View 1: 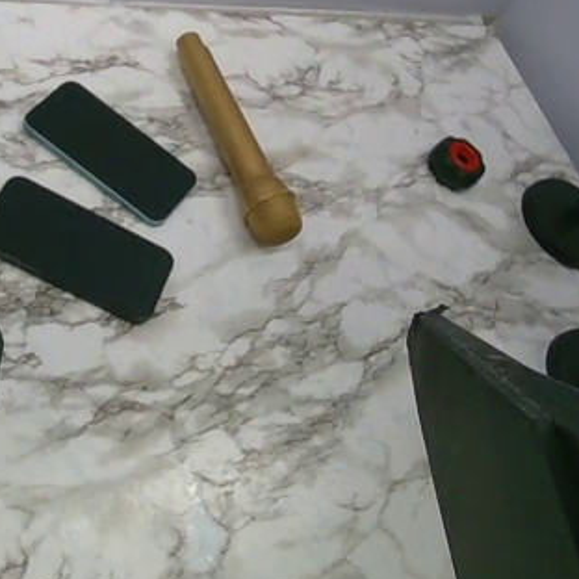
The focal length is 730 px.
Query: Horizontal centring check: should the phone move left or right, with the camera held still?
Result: right
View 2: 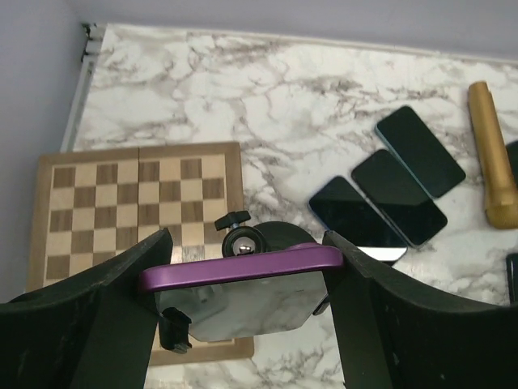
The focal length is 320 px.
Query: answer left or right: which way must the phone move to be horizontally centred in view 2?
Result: left
